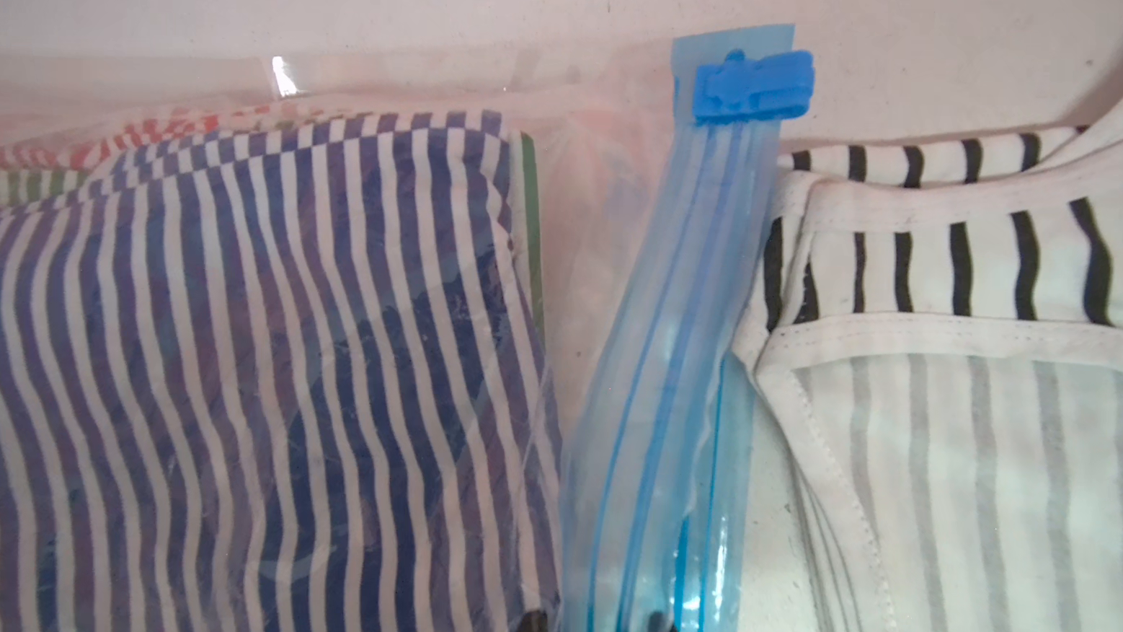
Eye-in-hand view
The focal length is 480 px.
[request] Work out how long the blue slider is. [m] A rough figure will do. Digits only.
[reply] 0.03
